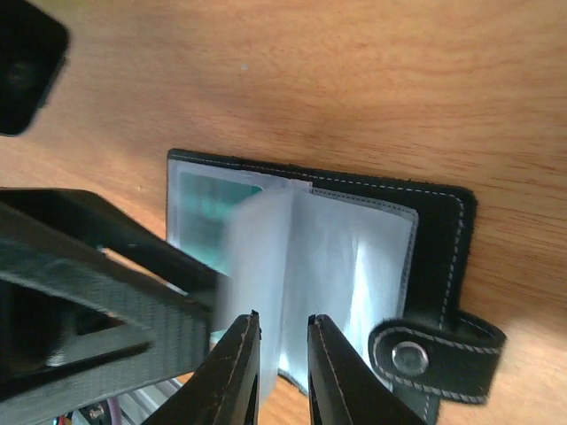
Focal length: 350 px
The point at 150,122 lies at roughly 8 inches from the camera.
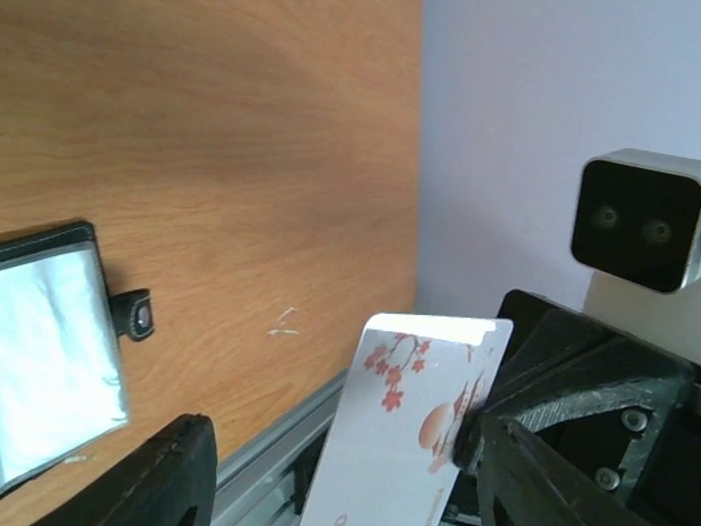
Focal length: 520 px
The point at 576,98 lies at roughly 27 inches from the camera.
